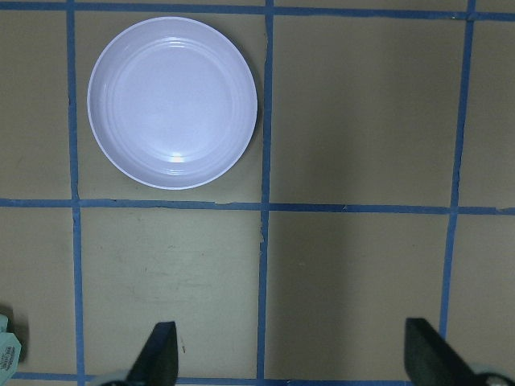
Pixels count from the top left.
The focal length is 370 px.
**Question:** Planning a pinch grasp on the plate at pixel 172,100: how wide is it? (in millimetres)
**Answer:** I'd put it at 202 millimetres.

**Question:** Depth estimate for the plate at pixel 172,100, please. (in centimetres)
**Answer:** Depth: 46.2 centimetres.

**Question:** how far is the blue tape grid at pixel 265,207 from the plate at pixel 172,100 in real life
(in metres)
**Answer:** Looks like 0.177 metres.

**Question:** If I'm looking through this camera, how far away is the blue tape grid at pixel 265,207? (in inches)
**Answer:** Close to 18.9 inches.

